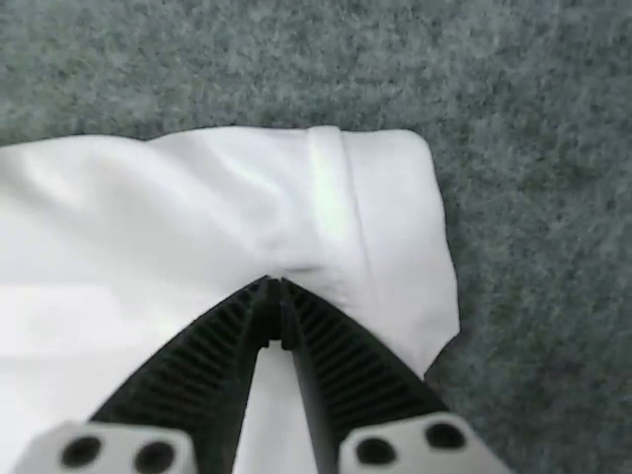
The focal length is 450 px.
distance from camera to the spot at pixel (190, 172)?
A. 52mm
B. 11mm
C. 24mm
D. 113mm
D
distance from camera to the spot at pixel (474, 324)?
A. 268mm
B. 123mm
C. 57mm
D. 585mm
B
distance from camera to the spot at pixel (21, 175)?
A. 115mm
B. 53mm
A
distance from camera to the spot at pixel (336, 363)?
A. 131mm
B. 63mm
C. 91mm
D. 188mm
C
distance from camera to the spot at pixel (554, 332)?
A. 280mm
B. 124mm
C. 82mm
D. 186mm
B
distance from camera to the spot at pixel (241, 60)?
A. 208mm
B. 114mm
B
